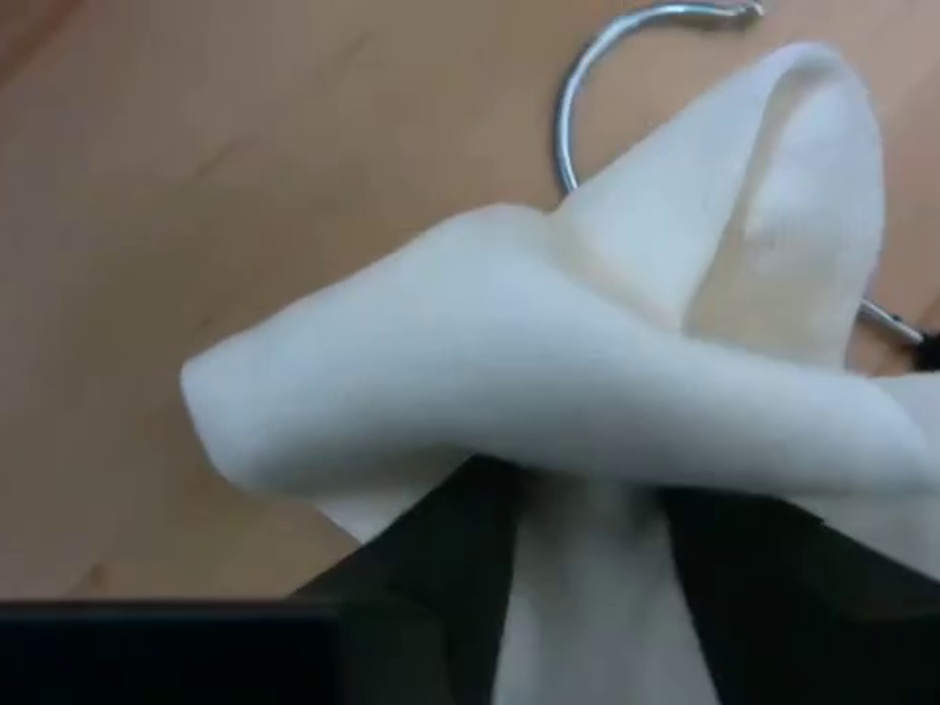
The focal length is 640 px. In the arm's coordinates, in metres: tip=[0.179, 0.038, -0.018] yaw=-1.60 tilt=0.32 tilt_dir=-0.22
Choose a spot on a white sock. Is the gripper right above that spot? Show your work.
White sock: pixel (584, 539)
Where the gripper would land: (591, 468)
Gap right in the picture ≈ -0.002 m
Gap up in the picture ≈ -0.011 m
Picture right, in the arm's axes = (cos(yaw), sin(yaw)) = (cos(-1.60), sin(-1.60)) = (-0.029, -1.000)
Picture up, in the arm's axes = (-sin(yaw), cos(yaw)) = (1.000, -0.029)
Move = gap right · picture right + gap up · picture up = -0.002 · (-0.029, -1.000) + (-0.011) · (1.000, -0.029) = (-0.011, 0.002) m
Goal = tip + move = (0.179, 0.038) + (-0.011, 0.002) = (0.168, 0.040) m
Length of the move = √((-0.011)² + 0.002²) = 0.011 m
Lined up (within 0.02 m)? 0.011 < 0.02, so yes
